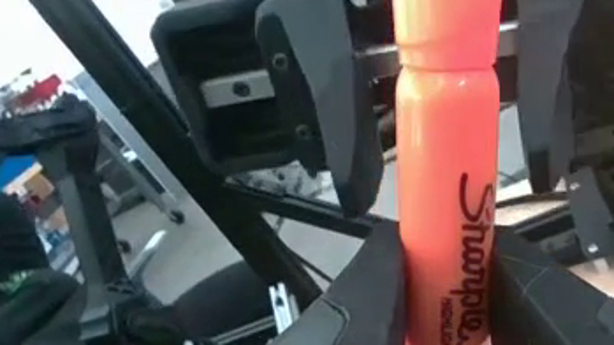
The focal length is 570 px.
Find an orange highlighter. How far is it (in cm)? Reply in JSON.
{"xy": [444, 92], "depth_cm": 8.2}
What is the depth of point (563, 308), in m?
0.071
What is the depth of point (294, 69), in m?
0.177
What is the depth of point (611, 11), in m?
0.179
